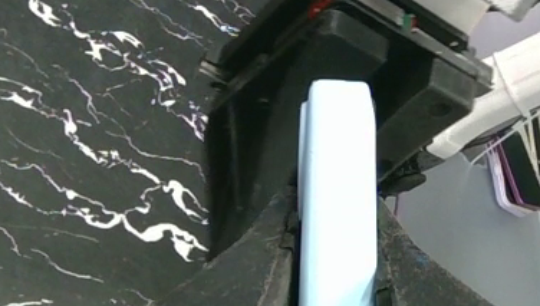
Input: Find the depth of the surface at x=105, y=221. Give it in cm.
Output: The camera is 48.1 cm from the surface at x=105, y=221.
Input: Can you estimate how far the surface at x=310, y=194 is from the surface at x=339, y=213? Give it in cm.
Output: 0.6 cm or so.
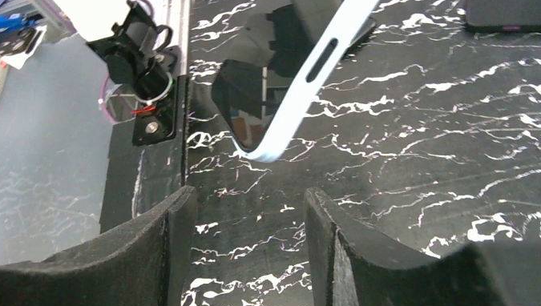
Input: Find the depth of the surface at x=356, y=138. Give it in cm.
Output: The camera is 42.8 cm from the surface at x=356, y=138.
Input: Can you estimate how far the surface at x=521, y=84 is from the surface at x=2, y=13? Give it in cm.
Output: 106.5 cm or so.
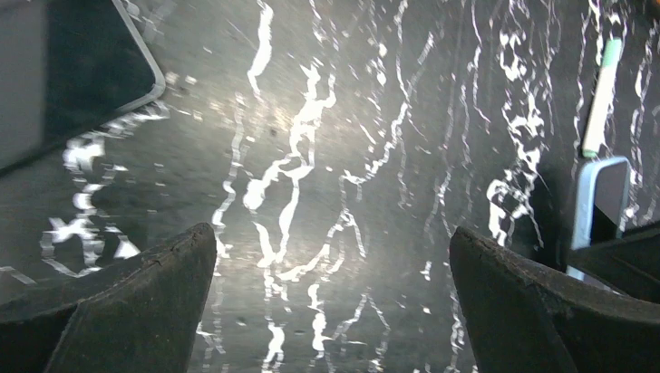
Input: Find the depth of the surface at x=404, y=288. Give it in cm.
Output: The camera is 32.4 cm from the surface at x=404, y=288.
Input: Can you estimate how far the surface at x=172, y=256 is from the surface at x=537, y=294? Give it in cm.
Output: 9.4 cm or so.
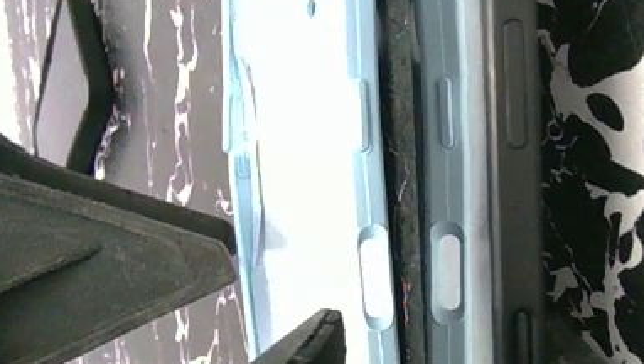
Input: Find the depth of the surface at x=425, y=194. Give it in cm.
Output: The camera is 16.8 cm from the surface at x=425, y=194.
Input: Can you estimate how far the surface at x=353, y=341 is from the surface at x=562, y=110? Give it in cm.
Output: 9.0 cm or so.
